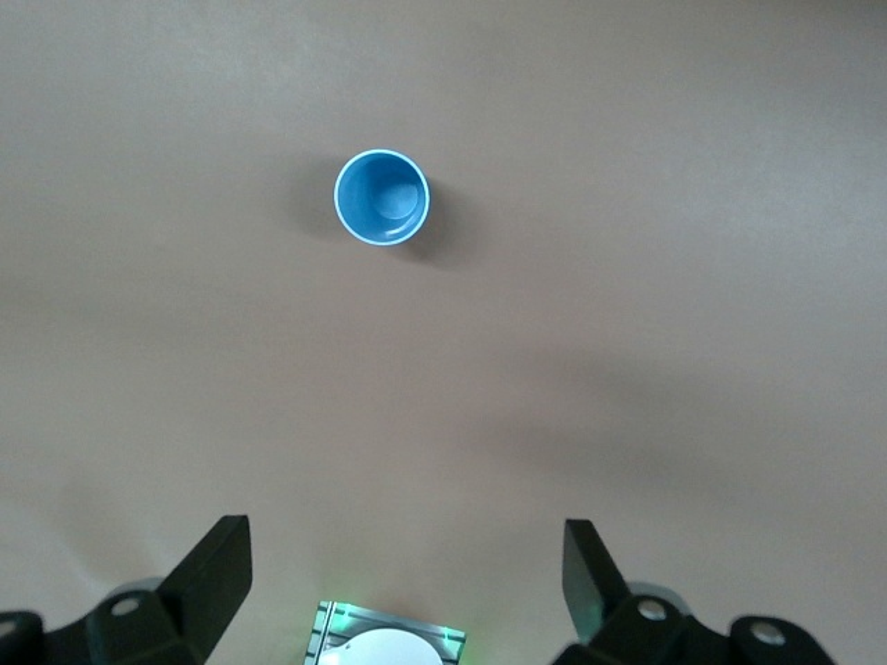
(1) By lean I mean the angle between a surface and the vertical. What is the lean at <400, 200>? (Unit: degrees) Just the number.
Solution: 88
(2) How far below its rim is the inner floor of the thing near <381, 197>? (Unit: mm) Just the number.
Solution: 98
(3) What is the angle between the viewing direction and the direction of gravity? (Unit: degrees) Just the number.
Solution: 15
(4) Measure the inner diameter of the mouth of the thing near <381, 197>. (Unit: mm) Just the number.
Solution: 72
